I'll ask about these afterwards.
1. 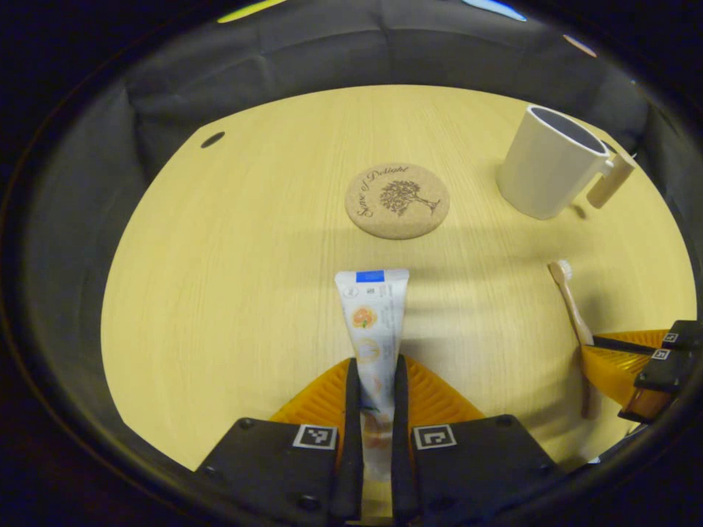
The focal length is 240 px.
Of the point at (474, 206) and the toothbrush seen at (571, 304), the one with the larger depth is the point at (474, 206).
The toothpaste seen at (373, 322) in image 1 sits 106 millimetres from the camera.
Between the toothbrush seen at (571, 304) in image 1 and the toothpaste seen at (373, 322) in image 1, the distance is 180 millimetres.
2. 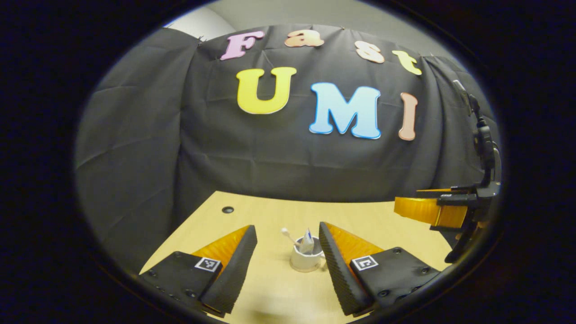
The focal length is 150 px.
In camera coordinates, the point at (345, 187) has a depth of 662 millimetres.
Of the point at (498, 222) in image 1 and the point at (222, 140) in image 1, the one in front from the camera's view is the point at (498, 222) in image 1.
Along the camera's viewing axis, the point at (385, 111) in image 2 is 536 millimetres out.
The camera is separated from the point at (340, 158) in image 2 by 629 millimetres.
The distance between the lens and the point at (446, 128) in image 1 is 267 millimetres.
